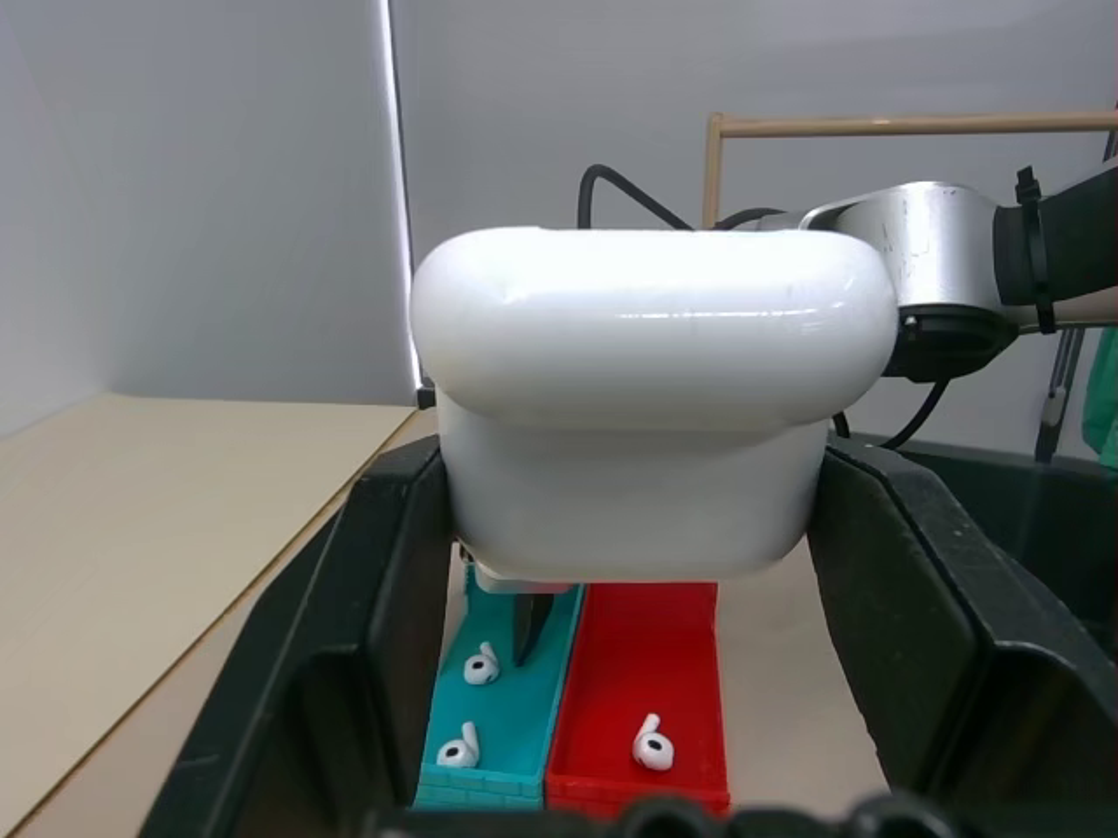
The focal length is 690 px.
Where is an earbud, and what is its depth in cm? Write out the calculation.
Position in the image: (654, 749)
Endpoints: (653, 714), (653, 769)
Size in the image = 769 - 714 = 55 px
Real size ≈ 2.5 cm
Depth = focal length * real size / size in the image = 690 * 2.5 / 55 = 31.4 cm
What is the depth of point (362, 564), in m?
0.067
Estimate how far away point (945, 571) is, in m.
0.063
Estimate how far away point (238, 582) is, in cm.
45.1
